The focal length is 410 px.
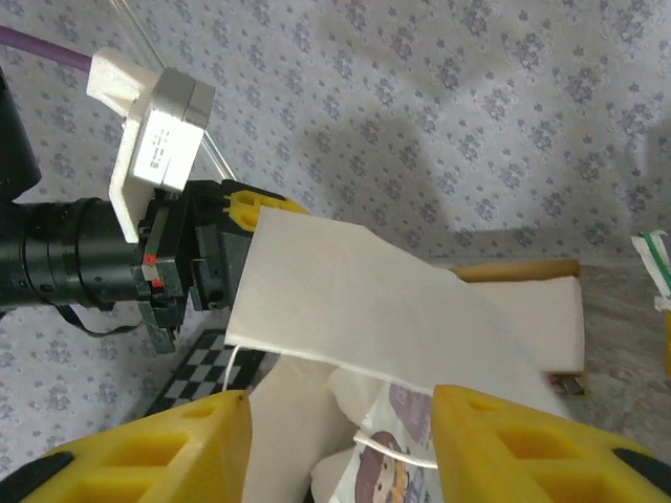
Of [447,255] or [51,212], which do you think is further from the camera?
[447,255]

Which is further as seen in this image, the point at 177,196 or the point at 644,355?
the point at 644,355

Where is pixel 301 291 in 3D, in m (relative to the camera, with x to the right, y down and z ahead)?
(-0.016, 0.018, 0.190)

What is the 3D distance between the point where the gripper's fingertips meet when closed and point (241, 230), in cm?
13.4

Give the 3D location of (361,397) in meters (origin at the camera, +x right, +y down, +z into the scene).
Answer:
(0.025, 0.153, 0.428)

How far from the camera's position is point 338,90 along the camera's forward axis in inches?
29.44

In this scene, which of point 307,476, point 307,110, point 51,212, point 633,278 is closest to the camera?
point 51,212

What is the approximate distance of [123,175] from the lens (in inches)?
6.90

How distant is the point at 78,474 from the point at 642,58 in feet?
2.223

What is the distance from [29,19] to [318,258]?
844 mm

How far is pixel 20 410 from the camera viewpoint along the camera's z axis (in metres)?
0.702

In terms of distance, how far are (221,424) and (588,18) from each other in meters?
0.640

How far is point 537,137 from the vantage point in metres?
0.635

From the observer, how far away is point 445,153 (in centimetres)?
72.9

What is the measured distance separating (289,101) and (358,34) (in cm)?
20.6

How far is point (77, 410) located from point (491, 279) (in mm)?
809

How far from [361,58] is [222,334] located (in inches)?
24.82

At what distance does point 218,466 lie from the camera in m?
0.072

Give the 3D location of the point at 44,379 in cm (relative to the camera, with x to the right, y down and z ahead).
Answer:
(-52.7, 23.1, 73.1)

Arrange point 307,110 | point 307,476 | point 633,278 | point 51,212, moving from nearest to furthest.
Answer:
point 51,212 < point 307,476 < point 633,278 < point 307,110

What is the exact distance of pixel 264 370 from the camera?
823 mm

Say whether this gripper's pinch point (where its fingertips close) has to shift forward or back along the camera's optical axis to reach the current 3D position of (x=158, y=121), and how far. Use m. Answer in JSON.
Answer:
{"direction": "forward", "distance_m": 0.071}

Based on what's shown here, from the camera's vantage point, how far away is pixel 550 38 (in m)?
0.541

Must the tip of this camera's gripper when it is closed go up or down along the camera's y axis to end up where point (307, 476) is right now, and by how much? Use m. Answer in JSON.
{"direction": "down", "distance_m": 0.209}

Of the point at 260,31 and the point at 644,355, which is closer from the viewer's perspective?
the point at 644,355

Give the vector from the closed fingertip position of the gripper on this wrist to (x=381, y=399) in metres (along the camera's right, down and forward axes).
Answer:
(0.035, 0.085, 0.240)

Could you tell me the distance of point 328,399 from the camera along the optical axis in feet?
1.564
